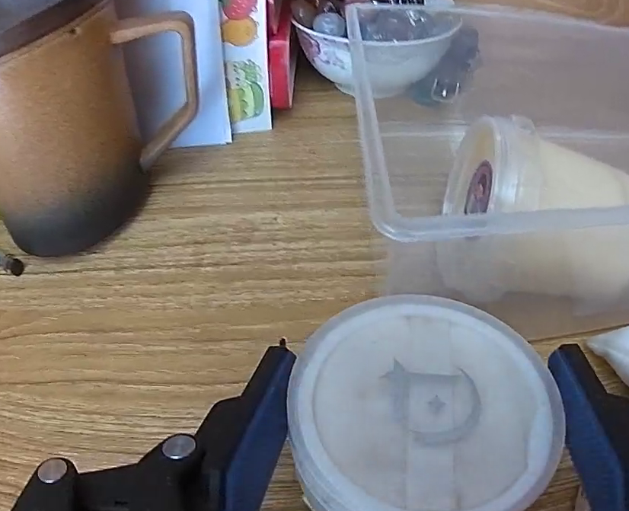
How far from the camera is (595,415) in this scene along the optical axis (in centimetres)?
7.5

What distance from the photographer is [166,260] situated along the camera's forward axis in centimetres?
20.4

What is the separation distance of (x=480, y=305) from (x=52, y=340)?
17.3 cm

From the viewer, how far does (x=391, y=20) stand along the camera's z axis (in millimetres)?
217

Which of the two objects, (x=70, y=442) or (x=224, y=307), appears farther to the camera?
(x=224, y=307)

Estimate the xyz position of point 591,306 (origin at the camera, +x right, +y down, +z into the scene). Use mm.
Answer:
(100, 20, 149)

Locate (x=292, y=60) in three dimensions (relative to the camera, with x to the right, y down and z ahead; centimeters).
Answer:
(-1.6, -10.8, 24.8)

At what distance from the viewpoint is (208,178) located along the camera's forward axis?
0.786ft

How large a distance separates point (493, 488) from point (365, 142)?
9.9cm

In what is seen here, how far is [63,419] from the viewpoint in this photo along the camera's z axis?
15.4cm

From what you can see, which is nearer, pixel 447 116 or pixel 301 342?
pixel 301 342

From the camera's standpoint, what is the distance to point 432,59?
235mm

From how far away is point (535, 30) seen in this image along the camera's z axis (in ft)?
0.69

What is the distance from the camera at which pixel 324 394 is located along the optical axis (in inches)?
3.89

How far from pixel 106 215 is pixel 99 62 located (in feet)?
0.23

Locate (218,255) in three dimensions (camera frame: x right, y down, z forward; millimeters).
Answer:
(-43, 0, 204)

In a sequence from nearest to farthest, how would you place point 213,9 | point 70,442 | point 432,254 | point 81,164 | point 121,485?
point 121,485
point 432,254
point 70,442
point 81,164
point 213,9

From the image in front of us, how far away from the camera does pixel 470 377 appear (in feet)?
0.32

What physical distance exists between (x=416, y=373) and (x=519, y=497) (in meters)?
0.04

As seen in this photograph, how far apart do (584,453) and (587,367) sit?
0.02 meters

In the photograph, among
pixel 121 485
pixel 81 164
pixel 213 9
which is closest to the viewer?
pixel 121 485

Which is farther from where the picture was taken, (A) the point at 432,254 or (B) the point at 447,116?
(B) the point at 447,116

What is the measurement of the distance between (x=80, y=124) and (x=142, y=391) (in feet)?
0.34
